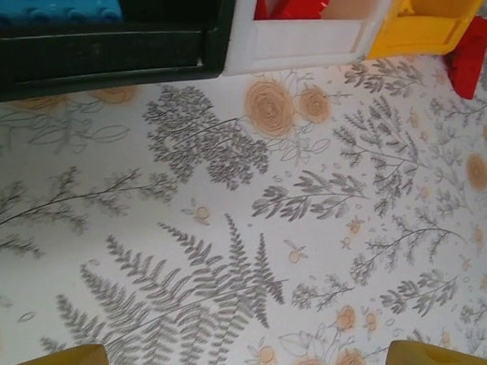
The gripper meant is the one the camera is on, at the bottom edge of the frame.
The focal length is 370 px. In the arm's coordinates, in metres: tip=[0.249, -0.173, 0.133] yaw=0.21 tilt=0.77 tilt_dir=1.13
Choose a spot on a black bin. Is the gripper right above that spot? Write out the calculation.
Black bin: at (88, 56)
Going straight down, the gripper lands at: (133, 317)
Gap right in the image ≈ -0.033 m
Gap up in the image ≈ 0.118 m
Image right, in the arm's axes = (cos(yaw), sin(yaw)) = (cos(0.21), sin(0.21)) = (0.978, 0.208)
Image up, in the arm's axes = (-sin(yaw), cos(yaw)) = (-0.208, 0.978)
Move = gap right · image right + gap up · image up = -0.033 · (0.978, 0.208) + 0.118 · (-0.208, 0.978) = (-0.057, 0.109) m
Goal = tip + move = (0.249, -0.173) + (-0.057, 0.109) = (0.192, -0.064) m
Distance to move = √((-0.057)² + 0.109²) = 0.123 m
Lined up (within 0.02 m)? 0.123 ≥ 0.02, so no
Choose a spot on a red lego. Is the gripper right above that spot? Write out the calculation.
Red lego: at (469, 56)
Going straight down, the gripper lands at: (133, 317)
Gap right in the image ≈ 0.306 m
Gap up in the image ≈ 0.228 m
Image right, in the arm's axes = (cos(yaw), sin(yaw)) = (cos(0.21), sin(0.21)) = (0.978, 0.208)
Image up, in the arm's axes = (-sin(yaw), cos(yaw)) = (-0.208, 0.978)
Move = gap right · image right + gap up · image up = 0.306 · (0.978, 0.208) + 0.228 · (-0.208, 0.978) = (0.252, 0.287) m
Goal = tip + move = (0.249, -0.173) + (0.252, 0.287) = (0.501, 0.114) m
Distance to move = √(0.252² + 0.287²) = 0.382 m
Lined up (within 0.02 m)? 0.382 ≥ 0.02, so no
